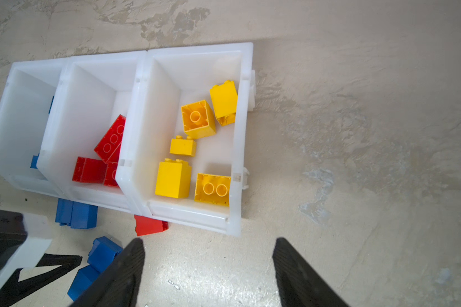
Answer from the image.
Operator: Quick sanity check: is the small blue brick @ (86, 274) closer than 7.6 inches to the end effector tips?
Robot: No.
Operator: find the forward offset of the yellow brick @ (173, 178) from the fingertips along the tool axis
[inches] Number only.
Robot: 4.9
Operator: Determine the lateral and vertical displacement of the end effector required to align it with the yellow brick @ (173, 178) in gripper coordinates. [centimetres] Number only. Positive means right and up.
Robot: (-4.0, -4.9)
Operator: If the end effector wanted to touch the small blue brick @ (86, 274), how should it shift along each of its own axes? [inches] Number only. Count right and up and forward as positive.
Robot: (-6.2, -6.5, 3.4)
